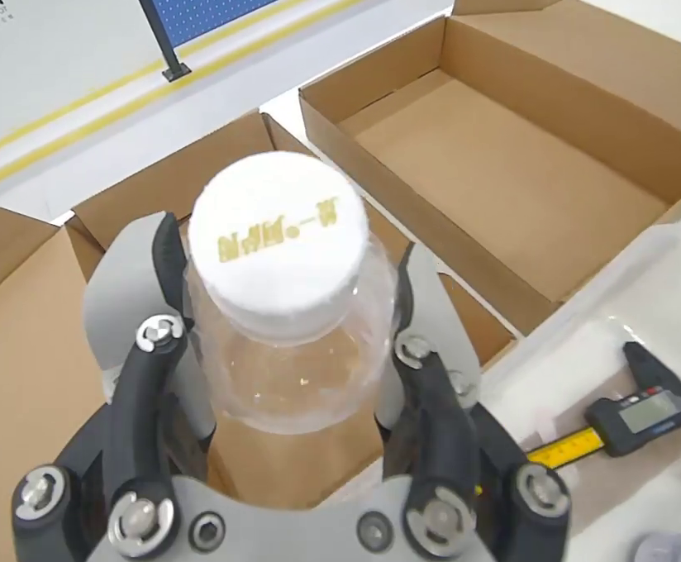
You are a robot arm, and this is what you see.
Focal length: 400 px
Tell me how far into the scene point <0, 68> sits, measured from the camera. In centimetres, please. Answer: 152.4 centimetres
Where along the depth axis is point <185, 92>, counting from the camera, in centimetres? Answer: 192.7 centimetres
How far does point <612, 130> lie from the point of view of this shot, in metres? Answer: 0.377 metres
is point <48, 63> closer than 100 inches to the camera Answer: Yes
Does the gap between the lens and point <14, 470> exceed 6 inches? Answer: Yes
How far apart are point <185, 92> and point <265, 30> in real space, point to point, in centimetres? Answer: 64.9 centimetres
